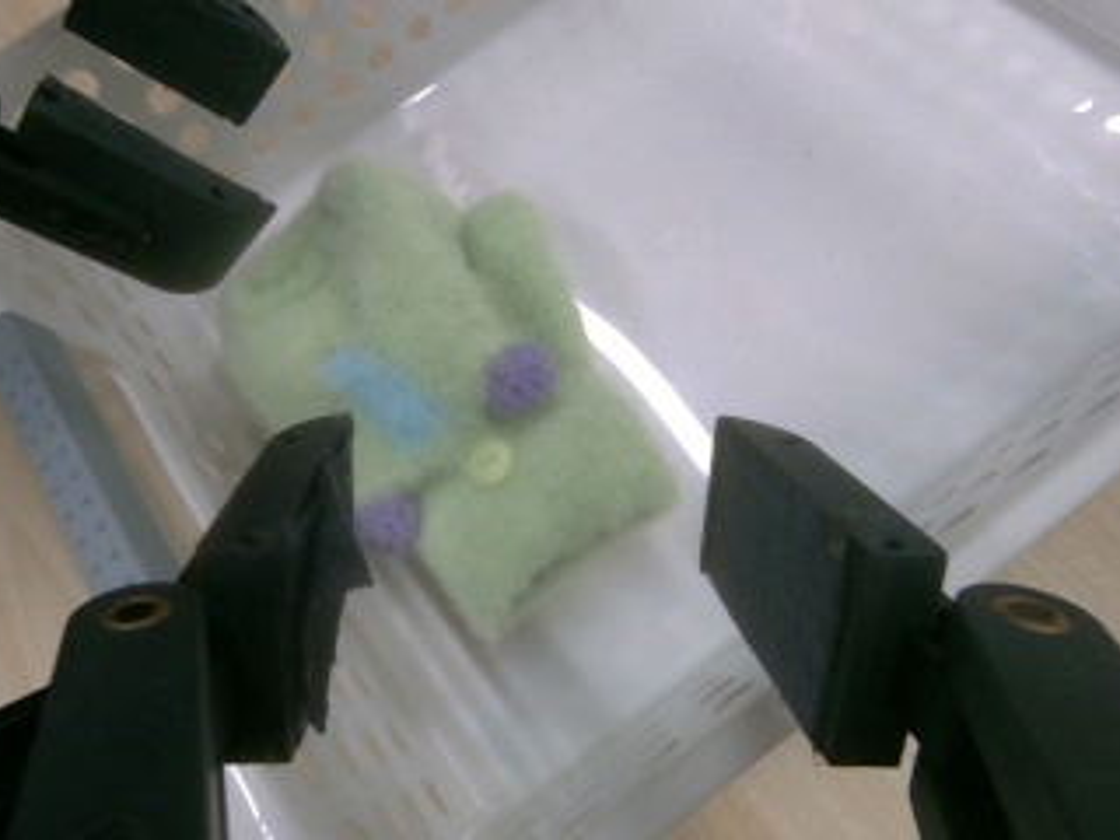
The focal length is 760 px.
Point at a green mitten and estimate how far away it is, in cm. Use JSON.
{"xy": [397, 316], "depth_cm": 16.1}
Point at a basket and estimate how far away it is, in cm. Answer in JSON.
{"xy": [866, 194], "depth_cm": 21.1}
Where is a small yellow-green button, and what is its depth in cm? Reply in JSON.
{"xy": [491, 460], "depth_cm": 17.0}
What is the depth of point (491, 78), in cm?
24.8
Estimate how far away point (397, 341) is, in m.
0.161
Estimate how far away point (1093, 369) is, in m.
0.173
